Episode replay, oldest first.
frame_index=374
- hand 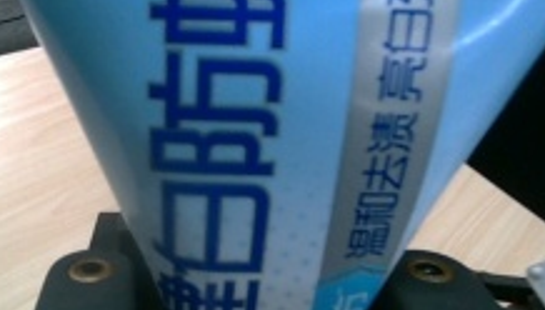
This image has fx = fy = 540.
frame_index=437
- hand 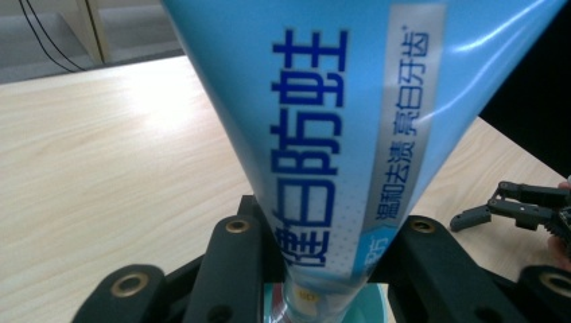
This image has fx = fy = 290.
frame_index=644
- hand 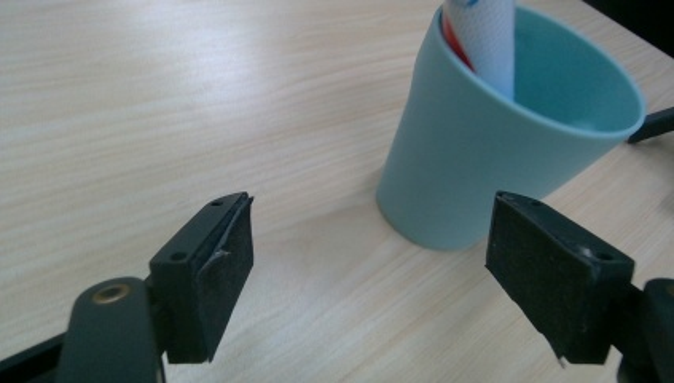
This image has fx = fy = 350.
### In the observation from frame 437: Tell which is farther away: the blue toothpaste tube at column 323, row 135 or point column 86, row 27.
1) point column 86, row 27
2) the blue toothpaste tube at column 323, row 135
1

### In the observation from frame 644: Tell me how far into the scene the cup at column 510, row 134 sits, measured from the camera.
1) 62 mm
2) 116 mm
2

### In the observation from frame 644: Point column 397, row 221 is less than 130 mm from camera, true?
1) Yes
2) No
2

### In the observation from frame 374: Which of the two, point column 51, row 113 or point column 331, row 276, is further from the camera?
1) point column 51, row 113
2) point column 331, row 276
1

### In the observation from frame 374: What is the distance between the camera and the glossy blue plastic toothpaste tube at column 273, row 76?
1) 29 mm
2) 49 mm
2

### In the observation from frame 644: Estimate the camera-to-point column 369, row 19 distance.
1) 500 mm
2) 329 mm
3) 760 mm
2

